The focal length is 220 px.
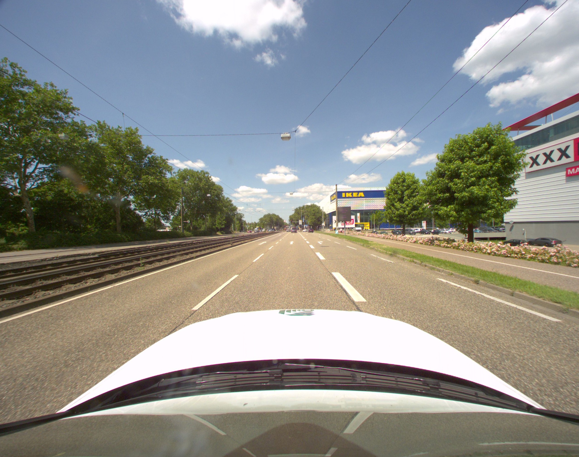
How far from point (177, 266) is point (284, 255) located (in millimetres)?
5318

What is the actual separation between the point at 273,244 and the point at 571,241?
6288cm

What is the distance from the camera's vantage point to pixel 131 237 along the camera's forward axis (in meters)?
32.0

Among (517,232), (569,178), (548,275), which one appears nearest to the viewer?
(548,275)

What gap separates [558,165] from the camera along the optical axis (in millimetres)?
45744

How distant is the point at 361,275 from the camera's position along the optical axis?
683 cm

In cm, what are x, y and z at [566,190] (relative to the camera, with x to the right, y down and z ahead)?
(5607, -742, 4454)

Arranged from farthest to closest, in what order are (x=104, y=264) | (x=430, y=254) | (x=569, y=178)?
(x=569, y=178), (x=430, y=254), (x=104, y=264)

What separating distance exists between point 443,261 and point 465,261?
108 centimetres

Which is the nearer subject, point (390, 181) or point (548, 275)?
point (548, 275)

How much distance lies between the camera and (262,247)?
17345mm

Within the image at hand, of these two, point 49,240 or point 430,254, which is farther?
point 49,240

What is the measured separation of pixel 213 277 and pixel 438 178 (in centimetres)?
1502

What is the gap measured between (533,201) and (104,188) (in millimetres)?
84248

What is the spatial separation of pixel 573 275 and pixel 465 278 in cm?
273

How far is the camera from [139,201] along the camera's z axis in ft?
125

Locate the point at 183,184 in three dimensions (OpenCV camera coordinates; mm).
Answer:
(-25345, -9671, 50027)

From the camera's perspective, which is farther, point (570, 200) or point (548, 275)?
point (570, 200)

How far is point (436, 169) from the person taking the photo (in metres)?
14.8

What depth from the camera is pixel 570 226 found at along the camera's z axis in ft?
145

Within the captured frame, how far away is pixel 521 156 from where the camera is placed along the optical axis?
12.7 m

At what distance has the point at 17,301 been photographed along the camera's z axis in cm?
475

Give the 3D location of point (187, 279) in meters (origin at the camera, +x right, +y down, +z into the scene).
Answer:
(-3.21, 1.55, 6.53)
